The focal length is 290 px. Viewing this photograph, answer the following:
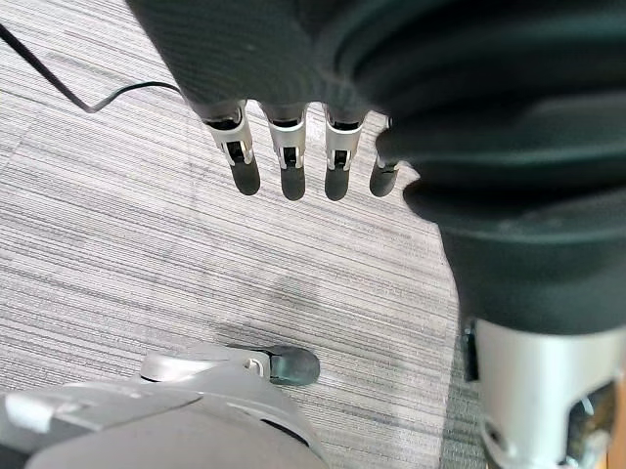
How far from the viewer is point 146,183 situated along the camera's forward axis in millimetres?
566

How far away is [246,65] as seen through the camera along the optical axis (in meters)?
0.07

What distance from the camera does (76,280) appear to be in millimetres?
502

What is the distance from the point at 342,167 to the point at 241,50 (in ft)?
0.33

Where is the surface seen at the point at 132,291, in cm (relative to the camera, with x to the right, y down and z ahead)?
(-32.9, 8.3, 51.6)

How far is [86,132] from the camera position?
56.4cm

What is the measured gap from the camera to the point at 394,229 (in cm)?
65.6

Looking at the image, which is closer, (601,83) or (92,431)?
(601,83)

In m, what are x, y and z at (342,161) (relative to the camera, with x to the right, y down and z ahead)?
(0.011, -0.045, 0.161)

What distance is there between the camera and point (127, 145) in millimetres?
575

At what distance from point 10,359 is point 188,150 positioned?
45.0cm

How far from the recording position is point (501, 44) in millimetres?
42

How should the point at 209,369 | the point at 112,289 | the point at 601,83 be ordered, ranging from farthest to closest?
1. the point at 112,289
2. the point at 209,369
3. the point at 601,83

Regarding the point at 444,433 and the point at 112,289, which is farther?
the point at 444,433

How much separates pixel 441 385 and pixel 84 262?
695 millimetres

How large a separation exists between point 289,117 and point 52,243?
57.0cm

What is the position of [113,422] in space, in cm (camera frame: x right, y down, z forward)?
(-5.2, 4.5, 7.4)

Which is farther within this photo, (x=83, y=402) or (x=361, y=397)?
(x=361, y=397)

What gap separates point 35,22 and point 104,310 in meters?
0.62

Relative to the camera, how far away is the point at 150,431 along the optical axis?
7.4cm

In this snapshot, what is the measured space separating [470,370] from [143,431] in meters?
0.08

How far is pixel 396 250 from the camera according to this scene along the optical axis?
643mm

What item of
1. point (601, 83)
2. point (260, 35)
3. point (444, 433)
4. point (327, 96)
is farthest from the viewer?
point (444, 433)
